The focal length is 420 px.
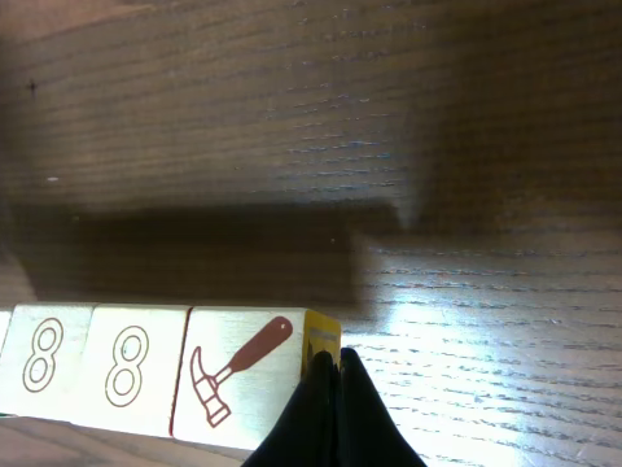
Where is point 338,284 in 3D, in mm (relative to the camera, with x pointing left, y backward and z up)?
(-9, -132, -16)

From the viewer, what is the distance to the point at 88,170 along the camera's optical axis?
159 millimetres

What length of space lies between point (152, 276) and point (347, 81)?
0.099m

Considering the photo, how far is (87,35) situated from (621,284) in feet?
0.595

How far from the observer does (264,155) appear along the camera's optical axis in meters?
0.132

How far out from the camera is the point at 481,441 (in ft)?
0.411

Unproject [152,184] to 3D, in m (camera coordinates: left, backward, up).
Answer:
(0.056, -0.149, 0.017)

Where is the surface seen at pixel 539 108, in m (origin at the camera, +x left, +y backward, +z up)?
(-0.057, -0.102, 0.031)

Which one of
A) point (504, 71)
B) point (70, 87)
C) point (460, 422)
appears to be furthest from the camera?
point (70, 87)

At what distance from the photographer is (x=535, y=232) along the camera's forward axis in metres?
0.108

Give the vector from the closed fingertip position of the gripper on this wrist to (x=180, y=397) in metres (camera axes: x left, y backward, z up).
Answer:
(0.034, -0.006, -0.005)

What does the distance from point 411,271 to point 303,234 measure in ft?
0.115

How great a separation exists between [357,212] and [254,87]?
49mm

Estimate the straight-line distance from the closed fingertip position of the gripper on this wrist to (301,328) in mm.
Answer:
14

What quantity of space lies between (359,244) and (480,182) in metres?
0.038

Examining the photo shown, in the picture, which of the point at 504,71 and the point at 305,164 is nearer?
the point at 504,71

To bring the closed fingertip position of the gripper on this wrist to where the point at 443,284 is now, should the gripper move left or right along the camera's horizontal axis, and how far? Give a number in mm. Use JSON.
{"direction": "right", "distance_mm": 36}

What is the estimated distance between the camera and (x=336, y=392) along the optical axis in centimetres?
7.3

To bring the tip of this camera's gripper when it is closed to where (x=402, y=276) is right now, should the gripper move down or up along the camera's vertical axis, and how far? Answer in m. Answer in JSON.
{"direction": "up", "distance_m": 0.022}

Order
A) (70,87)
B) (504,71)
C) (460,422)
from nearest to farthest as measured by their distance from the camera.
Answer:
(504,71) → (460,422) → (70,87)

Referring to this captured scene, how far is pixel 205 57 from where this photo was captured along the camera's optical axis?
132 mm

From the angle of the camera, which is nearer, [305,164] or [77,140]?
[305,164]

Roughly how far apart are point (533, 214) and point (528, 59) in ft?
0.128

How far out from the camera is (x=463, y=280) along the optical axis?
0.386 ft

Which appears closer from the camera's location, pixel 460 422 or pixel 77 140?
pixel 460 422

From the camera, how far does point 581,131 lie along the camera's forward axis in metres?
0.100

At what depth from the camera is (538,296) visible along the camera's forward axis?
11.1cm
